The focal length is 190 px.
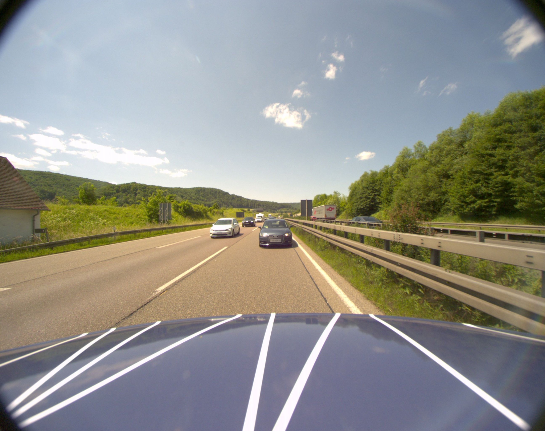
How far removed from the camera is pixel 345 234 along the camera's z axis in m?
6.52

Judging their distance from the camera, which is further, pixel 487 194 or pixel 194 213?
pixel 194 213

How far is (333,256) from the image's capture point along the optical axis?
6745 mm

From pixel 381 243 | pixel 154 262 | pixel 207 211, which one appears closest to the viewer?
pixel 381 243

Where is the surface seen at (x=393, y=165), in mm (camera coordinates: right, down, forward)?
(29456, -12777, 47111)

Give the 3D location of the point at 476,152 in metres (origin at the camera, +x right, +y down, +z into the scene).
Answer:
(23.75, -7.68, 22.45)

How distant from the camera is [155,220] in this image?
27558 mm

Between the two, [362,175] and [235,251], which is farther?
[362,175]

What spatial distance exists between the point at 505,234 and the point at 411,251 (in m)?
20.8

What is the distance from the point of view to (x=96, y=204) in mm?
31649

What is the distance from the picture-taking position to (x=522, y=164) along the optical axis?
18.0m

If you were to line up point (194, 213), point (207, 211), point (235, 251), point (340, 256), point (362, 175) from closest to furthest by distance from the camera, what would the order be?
point (340, 256), point (235, 251), point (194, 213), point (207, 211), point (362, 175)

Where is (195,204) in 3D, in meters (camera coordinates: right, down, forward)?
(-17.98, -3.11, 44.31)

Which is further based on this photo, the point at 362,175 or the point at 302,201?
the point at 362,175

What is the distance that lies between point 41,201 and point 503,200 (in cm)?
4282

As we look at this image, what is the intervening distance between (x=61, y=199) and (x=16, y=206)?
52.0 feet

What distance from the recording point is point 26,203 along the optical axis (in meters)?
14.1

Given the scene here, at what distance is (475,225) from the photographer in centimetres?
1863

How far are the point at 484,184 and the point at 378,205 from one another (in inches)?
1116

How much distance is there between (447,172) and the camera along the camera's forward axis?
28.5 metres

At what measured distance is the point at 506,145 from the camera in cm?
1975

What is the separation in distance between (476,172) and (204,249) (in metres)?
31.4

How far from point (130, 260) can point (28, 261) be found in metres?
5.16
